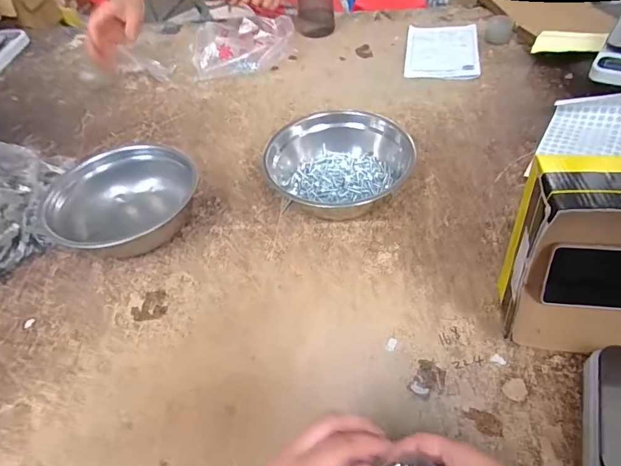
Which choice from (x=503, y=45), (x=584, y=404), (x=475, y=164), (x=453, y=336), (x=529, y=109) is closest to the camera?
(x=584, y=404)

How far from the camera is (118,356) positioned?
1.666 ft

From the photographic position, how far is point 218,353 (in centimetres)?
49.1

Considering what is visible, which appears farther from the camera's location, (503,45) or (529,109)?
(503,45)

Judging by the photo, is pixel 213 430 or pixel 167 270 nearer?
pixel 213 430

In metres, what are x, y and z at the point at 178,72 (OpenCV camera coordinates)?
(-0.274, -0.338, 0.984)

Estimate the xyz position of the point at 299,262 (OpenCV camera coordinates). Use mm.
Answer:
(-12, 42, 571)

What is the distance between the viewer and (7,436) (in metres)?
0.460

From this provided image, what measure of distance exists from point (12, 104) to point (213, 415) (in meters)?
0.860

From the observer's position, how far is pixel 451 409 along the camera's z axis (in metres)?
0.405

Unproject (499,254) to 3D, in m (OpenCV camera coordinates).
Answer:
(0.254, 0.029, 0.535)

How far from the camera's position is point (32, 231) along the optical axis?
0.640 metres

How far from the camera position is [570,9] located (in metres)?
0.930

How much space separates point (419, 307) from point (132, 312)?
14.13 inches

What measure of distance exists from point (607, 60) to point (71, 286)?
35.55 inches

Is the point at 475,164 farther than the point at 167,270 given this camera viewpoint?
Yes

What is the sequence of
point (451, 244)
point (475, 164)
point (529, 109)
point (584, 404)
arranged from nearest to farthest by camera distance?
point (584, 404) → point (451, 244) → point (475, 164) → point (529, 109)

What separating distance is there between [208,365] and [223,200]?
10.99 inches

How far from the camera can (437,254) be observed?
54.6 centimetres

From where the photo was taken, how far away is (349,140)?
659 mm

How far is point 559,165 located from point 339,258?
0.289m

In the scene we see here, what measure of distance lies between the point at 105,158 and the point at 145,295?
22.6cm

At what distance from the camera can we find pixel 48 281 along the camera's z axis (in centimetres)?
60.8
